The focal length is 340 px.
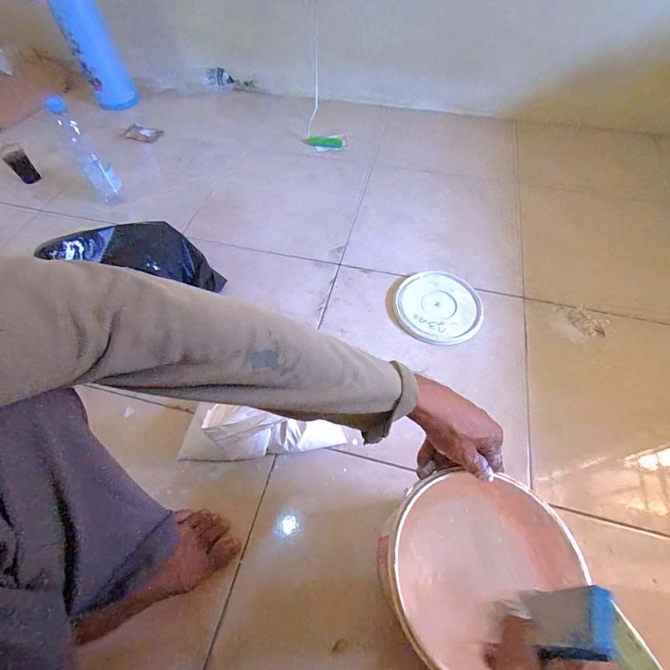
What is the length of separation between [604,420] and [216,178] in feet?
3.592

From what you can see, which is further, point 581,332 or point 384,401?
point 581,332

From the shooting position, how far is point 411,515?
47.1cm

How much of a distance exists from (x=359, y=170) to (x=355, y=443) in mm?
752

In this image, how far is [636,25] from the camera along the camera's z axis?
1.132 m

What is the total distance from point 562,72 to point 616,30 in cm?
29.9

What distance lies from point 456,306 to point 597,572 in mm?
471

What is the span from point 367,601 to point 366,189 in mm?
893

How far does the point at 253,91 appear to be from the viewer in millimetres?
1230

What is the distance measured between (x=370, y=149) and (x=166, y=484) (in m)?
0.962

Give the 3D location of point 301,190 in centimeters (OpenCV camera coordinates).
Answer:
(-9.5, -40.8, 97.2)

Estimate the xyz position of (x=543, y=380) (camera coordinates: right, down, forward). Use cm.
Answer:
(37.8, 8.2, 62.2)

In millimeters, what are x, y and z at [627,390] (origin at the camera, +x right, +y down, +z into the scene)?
(547, 105, 643)

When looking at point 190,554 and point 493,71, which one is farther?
point 493,71

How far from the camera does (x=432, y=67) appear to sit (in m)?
1.088

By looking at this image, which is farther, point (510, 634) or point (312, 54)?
point (312, 54)

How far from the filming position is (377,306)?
70.9 cm

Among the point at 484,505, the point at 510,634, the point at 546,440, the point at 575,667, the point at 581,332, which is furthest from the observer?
the point at 581,332

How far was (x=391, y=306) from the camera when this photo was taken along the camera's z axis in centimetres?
70.1

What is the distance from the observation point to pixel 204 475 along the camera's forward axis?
21.50 inches

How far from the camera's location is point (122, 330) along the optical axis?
7.79 inches

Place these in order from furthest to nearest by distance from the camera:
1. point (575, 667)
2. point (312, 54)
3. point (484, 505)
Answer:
1. point (312, 54)
2. point (484, 505)
3. point (575, 667)

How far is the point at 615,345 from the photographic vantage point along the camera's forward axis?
65.7 centimetres
